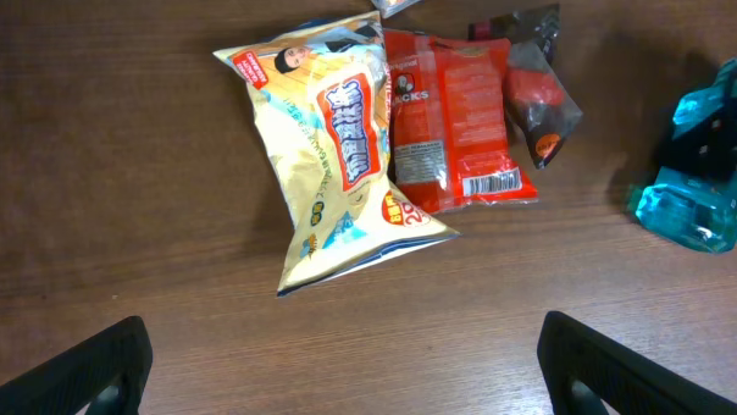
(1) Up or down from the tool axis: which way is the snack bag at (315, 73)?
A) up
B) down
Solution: A
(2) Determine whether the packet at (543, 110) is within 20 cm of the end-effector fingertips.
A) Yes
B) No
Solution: B
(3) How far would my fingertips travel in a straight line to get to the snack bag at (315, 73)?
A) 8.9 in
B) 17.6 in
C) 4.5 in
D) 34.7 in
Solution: A
